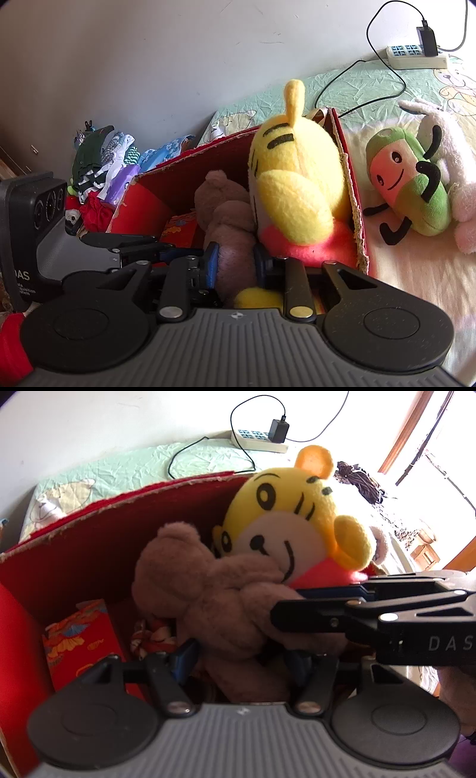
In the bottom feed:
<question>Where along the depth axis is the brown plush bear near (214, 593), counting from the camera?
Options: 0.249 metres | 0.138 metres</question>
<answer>0.138 metres</answer>
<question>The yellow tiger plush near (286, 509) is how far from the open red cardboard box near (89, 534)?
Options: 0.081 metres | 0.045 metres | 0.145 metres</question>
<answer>0.145 metres</answer>
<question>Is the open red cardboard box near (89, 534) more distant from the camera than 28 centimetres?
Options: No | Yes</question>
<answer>No</answer>
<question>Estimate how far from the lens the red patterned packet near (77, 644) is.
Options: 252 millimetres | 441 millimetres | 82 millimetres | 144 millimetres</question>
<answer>144 millimetres</answer>
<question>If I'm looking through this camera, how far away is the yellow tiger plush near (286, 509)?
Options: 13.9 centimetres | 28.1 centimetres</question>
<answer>13.9 centimetres</answer>
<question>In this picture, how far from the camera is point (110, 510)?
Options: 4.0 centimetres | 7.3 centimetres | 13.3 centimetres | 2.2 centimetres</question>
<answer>13.3 centimetres</answer>
